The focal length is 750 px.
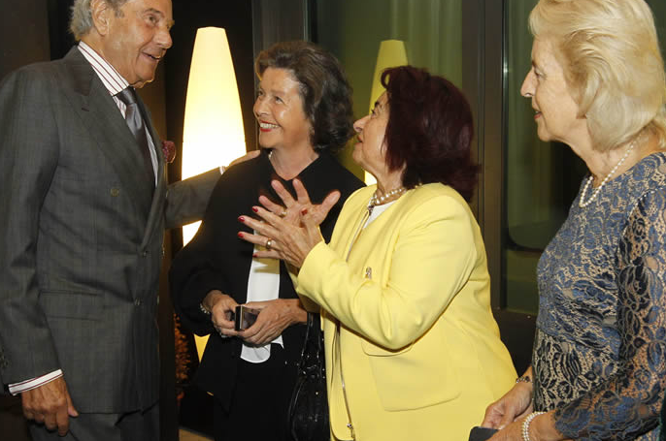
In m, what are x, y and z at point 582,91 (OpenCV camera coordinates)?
(0.48, -0.25, 1.40)

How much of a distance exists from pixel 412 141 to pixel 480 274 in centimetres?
36

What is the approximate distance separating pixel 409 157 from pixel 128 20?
0.95 m

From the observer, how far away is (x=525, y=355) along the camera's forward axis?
2.45 m

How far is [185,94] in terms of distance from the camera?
179 inches

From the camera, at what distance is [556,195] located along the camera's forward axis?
11.3ft

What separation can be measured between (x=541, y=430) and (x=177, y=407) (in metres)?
2.78

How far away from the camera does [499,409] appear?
1.63 m

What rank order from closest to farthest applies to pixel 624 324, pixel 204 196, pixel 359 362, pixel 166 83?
pixel 624 324, pixel 359 362, pixel 204 196, pixel 166 83

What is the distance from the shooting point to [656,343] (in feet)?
4.04

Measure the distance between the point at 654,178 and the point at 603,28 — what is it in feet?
1.00

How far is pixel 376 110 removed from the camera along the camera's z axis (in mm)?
1905

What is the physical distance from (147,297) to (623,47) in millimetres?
1433

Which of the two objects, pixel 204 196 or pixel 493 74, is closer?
pixel 204 196

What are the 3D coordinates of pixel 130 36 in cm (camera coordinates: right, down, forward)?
(-57, -52, 218)

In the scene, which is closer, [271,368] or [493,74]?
[271,368]

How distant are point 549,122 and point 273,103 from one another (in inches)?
43.2

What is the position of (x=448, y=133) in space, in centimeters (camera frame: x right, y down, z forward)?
(28, -21, 179)

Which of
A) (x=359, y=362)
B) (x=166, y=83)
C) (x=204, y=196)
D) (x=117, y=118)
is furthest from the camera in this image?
(x=166, y=83)

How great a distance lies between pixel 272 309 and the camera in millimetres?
2142

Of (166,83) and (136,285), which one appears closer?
(136,285)

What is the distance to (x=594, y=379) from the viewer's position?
1395 mm

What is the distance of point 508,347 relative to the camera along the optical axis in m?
2.51
